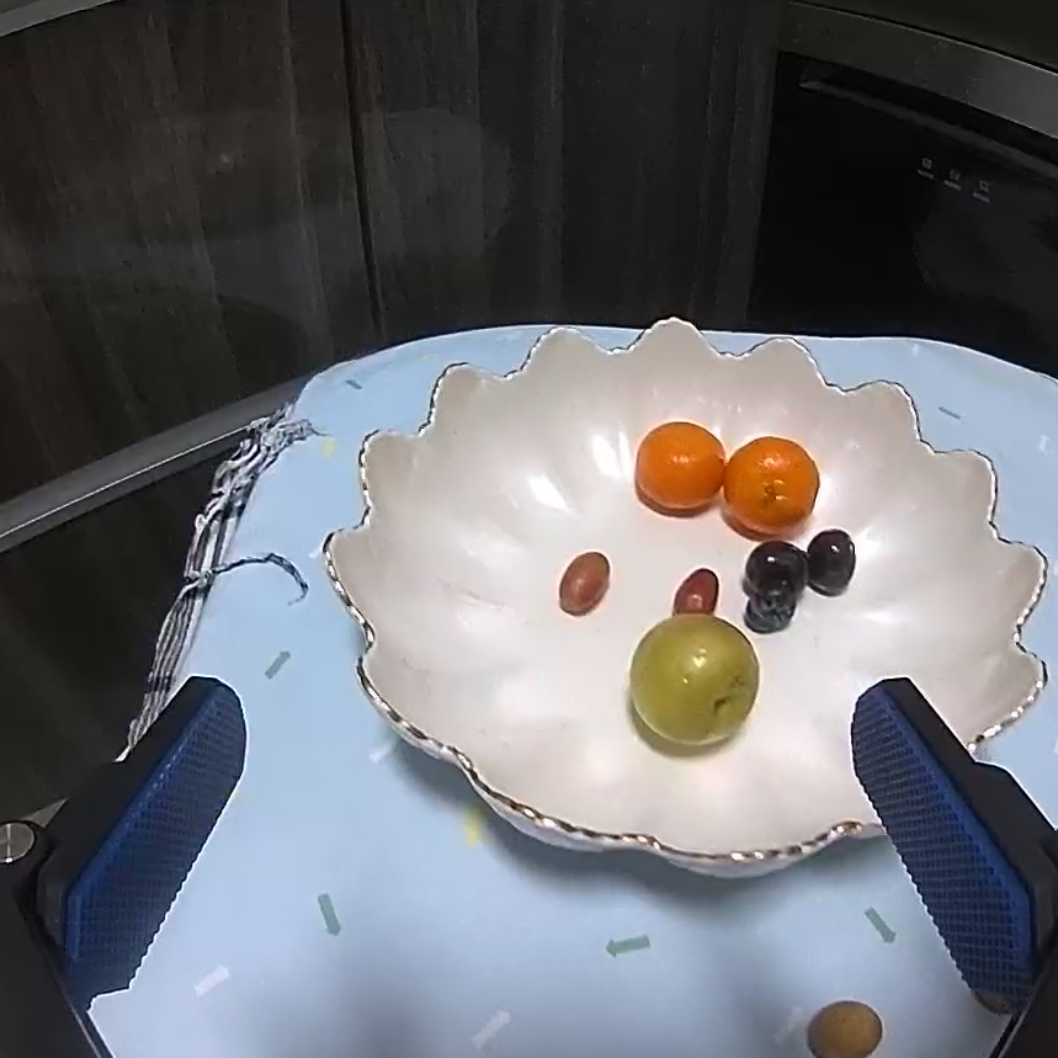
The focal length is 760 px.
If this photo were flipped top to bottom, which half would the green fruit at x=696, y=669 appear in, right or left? right
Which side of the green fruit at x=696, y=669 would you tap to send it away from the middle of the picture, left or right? left
